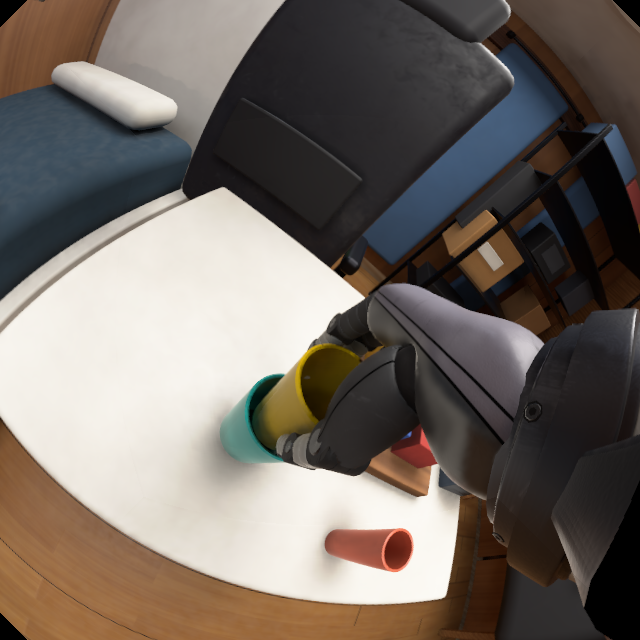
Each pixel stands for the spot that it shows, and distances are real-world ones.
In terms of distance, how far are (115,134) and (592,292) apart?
283.8 cm

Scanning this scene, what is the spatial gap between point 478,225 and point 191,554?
162.3 centimetres

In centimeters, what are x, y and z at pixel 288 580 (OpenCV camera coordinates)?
(-3.1, 25.7, 16.5)

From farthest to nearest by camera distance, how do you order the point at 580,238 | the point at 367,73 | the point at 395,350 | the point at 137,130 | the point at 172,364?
the point at 580,238
the point at 137,130
the point at 367,73
the point at 172,364
the point at 395,350

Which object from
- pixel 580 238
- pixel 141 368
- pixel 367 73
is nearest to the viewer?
pixel 141 368

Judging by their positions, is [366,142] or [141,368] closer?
[141,368]

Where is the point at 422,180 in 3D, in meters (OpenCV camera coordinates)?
(0.730, -0.994, 1.581)

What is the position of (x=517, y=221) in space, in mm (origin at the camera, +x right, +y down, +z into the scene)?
(1622, -809, 1610)

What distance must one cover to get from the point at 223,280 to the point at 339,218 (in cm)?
31.0

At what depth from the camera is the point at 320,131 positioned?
1.366 ft

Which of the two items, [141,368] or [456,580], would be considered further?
[456,580]

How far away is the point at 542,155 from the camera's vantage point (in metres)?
1.195

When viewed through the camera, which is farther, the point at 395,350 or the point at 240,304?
the point at 240,304

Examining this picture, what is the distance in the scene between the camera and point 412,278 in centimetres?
168.9

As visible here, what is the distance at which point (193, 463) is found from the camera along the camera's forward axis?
0.192m

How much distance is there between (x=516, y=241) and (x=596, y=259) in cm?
149.3

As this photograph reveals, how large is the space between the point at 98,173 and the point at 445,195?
1958 millimetres

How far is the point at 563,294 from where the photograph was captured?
1335 millimetres

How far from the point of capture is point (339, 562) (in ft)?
0.660

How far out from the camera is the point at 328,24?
0.258 m

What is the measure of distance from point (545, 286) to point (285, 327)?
5.212 feet

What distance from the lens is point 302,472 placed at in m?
0.248

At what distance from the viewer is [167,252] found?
11.43 inches
